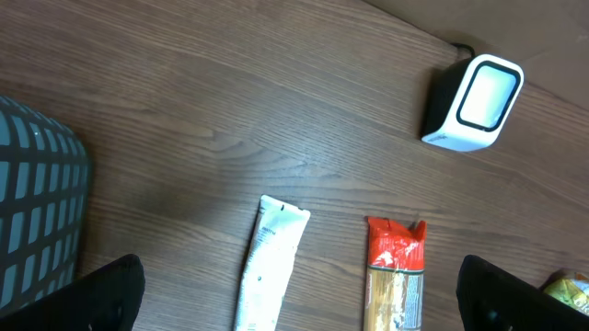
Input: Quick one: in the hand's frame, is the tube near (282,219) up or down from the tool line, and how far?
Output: 16.3 centimeters down
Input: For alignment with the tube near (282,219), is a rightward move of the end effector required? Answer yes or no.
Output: no
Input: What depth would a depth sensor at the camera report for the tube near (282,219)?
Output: approx. 39.3 centimeters
